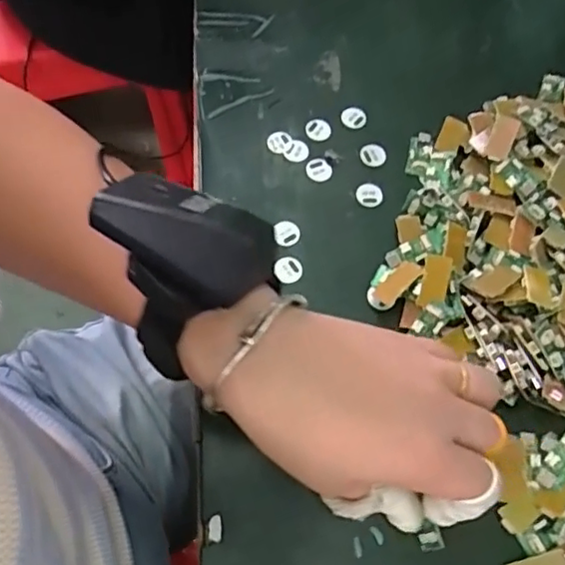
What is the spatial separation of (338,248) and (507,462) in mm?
156

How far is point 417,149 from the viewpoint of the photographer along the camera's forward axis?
1.361ft

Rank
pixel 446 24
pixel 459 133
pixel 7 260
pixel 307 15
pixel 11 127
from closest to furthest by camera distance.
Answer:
pixel 11 127 → pixel 7 260 → pixel 459 133 → pixel 446 24 → pixel 307 15

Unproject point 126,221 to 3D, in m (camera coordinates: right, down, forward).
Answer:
(-0.059, -0.023, 0.227)

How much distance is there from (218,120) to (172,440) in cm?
25.6

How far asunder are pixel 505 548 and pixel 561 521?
0.101 feet

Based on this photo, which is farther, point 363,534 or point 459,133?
point 459,133

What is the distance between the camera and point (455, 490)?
0.252 m

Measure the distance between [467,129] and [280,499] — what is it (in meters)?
0.277

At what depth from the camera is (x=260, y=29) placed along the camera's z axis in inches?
18.01

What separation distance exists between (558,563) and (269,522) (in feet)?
0.472

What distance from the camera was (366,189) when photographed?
15.66 inches

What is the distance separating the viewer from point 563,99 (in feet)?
1.443

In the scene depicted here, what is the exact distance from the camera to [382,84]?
44.6 centimetres

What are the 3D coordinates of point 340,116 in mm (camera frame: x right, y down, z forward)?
(41, -117, 425)

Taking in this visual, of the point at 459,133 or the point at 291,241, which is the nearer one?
the point at 291,241

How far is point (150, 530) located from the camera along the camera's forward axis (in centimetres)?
41.4

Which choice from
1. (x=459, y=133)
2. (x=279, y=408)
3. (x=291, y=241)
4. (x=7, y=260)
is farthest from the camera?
(x=459, y=133)

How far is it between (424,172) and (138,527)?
0.306m

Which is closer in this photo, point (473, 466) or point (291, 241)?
point (473, 466)

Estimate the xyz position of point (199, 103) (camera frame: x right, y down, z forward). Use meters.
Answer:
(-0.058, -0.125, 0.420)

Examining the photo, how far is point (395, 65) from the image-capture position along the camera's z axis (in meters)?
0.458

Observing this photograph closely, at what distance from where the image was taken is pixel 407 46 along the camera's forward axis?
0.471 m
